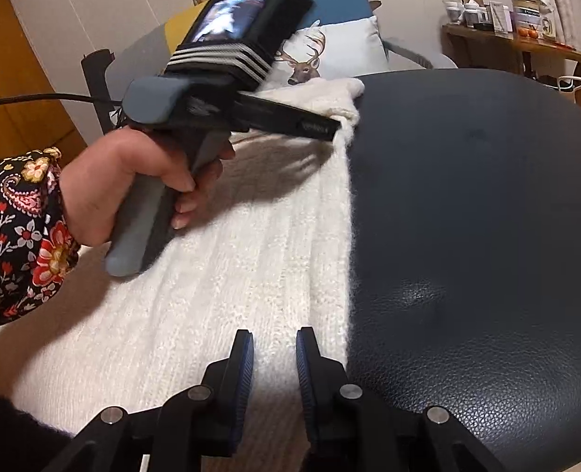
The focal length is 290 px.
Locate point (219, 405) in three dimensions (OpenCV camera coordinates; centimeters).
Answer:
(-2.0, 4.9, 7.2)

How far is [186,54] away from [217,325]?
14.1 cm

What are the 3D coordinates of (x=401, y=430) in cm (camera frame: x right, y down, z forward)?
(3.2, 5.3, 6.2)

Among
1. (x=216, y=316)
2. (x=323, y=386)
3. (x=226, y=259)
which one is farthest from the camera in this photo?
(x=226, y=259)

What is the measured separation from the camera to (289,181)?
8.28 inches

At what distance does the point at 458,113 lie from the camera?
0.797ft

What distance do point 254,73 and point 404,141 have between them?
0.471ft

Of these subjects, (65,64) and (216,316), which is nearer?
(216,316)

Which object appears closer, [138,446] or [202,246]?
[138,446]

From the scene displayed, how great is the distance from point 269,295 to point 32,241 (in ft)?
0.441

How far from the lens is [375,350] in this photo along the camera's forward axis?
0.353 ft

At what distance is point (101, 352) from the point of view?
0.141m

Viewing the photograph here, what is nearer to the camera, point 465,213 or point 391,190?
point 465,213

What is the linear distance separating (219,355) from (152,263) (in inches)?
4.01

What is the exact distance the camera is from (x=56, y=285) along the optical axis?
0.427ft

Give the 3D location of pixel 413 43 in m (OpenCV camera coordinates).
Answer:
(0.360, -0.565, 0.646)

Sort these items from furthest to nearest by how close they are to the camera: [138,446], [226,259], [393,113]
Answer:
[393,113], [226,259], [138,446]

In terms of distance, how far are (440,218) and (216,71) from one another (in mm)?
145

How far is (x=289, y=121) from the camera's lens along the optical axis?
0.160 metres

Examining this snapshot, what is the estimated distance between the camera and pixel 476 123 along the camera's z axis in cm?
22.0

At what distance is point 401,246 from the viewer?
14.3 centimetres

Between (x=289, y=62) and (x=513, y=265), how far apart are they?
86.3 cm

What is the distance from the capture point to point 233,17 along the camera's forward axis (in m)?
0.119
